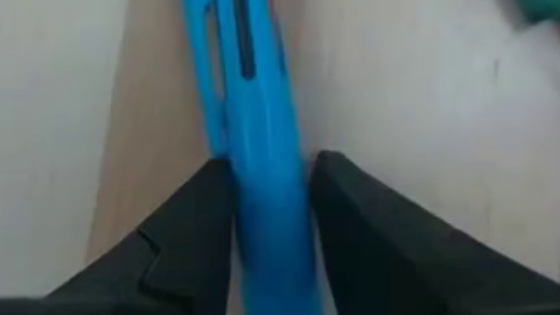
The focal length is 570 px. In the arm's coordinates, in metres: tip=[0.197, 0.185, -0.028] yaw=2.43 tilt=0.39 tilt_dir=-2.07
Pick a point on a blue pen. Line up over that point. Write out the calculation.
Blue pen: pixel (248, 68)
Where the gripper would land: (278, 183)
Error right in the picture ≈ -0.005 m
Error up in the picture ≈ 0.022 m
Picture right, in the arm's axes = (cos(yaw), sin(yaw)) = (cos(2.43), sin(2.43)) = (-0.757, 0.653)
Picture up, in the arm's axes = (-sin(yaw), cos(yaw)) = (-0.653, -0.757)
Move = error right × picture right + error up × picture up = -0.005 × (-0.757, 0.653) + 0.022 × (-0.653, -0.757) = (-0.011, -0.020) m
New position = tip + move = (0.197, 0.185) + (-0.011, -0.020) = (0.186, 0.165) m
Distance to move = √((-0.011)² + (-0.020)²) = 0.023 m
Lined up to begin with (within 0.02 m)? 0.023 ≥ 0.02, so no
